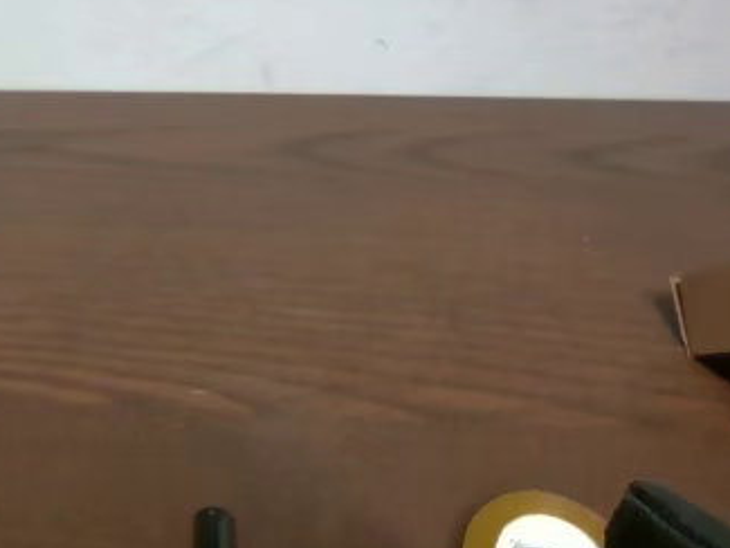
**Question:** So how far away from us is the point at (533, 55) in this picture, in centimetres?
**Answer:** 58.1cm

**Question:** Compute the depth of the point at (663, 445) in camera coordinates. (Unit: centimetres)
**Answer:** 31.8cm

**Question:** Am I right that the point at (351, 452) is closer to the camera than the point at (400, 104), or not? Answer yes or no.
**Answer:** yes

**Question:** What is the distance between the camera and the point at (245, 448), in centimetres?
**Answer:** 29.9cm

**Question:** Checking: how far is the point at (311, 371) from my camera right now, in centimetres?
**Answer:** 33.9cm

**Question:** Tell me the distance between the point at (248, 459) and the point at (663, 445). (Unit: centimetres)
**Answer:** 17.0cm

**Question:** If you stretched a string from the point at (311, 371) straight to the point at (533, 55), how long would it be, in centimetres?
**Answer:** 35.7cm

